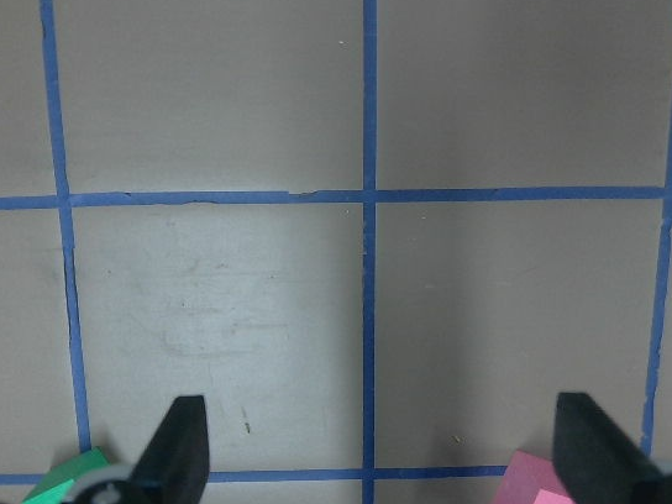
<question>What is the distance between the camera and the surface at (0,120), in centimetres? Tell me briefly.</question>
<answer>From where the picture was taken, the surface at (0,120) is about 44.2 centimetres away.</answer>
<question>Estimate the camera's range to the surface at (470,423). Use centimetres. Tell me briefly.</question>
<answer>Along the camera's viewing axis, the surface at (470,423) is 48.5 centimetres out.</answer>
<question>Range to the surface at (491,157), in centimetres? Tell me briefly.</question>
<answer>Relative to the camera, the surface at (491,157) sits at a depth of 45.2 centimetres.</answer>
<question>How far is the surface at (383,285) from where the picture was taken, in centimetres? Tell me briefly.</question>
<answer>The surface at (383,285) is at a depth of 46.6 centimetres.</answer>
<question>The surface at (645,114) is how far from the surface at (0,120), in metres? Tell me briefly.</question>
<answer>The distance of the surface at (0,120) from the surface at (645,114) is about 0.495 metres.</answer>
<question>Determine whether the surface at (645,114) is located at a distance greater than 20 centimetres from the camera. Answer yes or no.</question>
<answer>yes</answer>
